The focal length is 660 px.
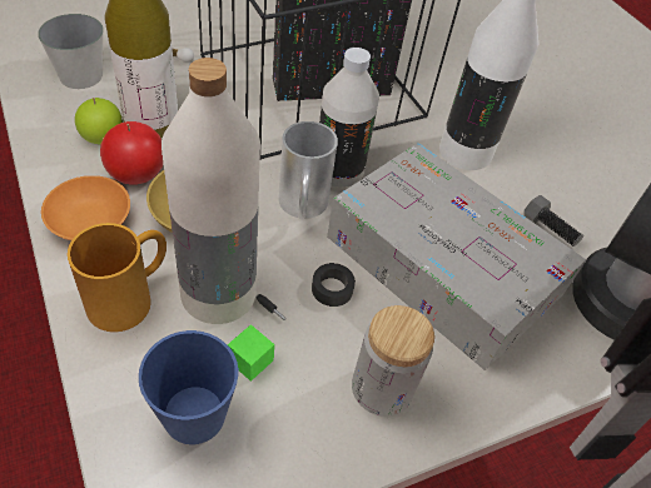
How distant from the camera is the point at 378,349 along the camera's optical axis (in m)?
0.60

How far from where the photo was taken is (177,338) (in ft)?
2.03

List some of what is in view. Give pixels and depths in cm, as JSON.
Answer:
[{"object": "box", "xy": [452, 252], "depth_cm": 73.8}, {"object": "mug", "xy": [120, 290], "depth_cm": 66.0}, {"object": "bottle", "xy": [213, 197], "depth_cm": 57.2}]

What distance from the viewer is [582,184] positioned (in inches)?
36.85

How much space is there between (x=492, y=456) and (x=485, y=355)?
827 mm

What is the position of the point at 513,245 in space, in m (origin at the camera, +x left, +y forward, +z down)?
(-0.210, 0.753, 0.002)

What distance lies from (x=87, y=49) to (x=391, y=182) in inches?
18.71

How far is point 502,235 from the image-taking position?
761 millimetres

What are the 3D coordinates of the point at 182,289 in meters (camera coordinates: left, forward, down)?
(0.158, 0.714, 0.050)

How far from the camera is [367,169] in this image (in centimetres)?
91.4

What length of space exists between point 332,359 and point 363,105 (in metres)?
0.30

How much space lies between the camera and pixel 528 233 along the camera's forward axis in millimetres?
767

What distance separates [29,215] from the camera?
0.80 metres

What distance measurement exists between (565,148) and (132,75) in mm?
618

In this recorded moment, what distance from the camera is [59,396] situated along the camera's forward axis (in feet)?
4.66
